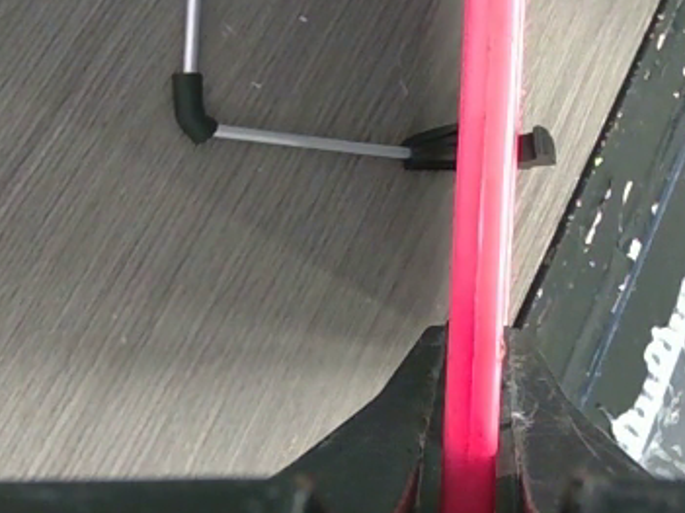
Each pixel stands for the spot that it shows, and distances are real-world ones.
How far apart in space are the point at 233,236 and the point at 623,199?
234 millimetres

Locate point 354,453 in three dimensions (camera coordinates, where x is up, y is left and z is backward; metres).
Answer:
(-0.020, -0.002, -0.088)

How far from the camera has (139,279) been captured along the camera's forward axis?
318 millimetres

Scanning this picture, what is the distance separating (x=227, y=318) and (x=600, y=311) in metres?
0.22

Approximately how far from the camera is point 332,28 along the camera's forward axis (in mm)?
352

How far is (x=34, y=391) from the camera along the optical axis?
0.30 m

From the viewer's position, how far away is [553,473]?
0.08 meters

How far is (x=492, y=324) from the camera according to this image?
8.8 centimetres

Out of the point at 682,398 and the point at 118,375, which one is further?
the point at 682,398

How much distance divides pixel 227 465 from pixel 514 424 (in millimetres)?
263

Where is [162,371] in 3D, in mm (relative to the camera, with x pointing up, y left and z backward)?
(-42, 64, -325)

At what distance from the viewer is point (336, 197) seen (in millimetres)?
359

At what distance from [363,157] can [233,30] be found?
0.246 ft

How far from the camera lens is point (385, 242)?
1.223 ft

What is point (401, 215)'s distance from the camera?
14.80 inches

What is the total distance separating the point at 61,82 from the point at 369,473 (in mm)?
251

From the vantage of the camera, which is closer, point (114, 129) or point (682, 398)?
point (114, 129)

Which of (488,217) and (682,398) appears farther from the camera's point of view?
(682,398)

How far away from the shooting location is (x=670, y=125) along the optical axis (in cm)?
47.4

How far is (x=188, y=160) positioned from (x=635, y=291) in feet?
0.88

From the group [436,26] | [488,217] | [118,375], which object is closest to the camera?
[488,217]

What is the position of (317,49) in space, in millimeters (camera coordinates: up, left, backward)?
(85, 9, -349)

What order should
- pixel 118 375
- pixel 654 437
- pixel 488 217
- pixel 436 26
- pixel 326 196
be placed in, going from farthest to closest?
pixel 654 437
pixel 436 26
pixel 326 196
pixel 118 375
pixel 488 217
